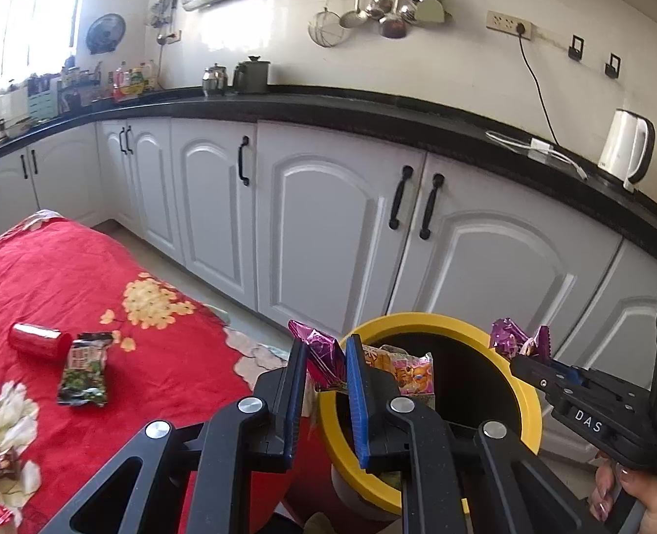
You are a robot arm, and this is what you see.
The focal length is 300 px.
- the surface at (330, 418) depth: 265mm
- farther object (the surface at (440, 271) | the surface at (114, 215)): the surface at (114, 215)
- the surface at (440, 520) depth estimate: 38mm
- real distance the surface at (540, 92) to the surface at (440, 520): 1095mm
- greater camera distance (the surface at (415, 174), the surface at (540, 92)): the surface at (540, 92)
